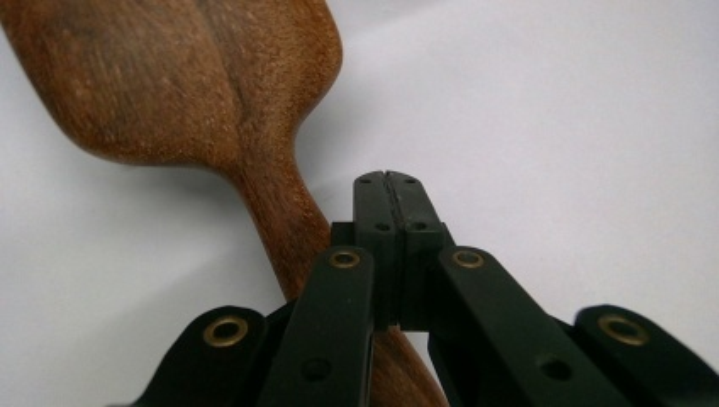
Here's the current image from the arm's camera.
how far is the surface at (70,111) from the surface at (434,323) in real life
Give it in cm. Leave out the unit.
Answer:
9.2
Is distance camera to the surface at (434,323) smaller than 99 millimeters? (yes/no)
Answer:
Yes.
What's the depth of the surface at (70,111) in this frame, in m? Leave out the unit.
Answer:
0.081
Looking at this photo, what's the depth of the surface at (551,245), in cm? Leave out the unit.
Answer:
13.9
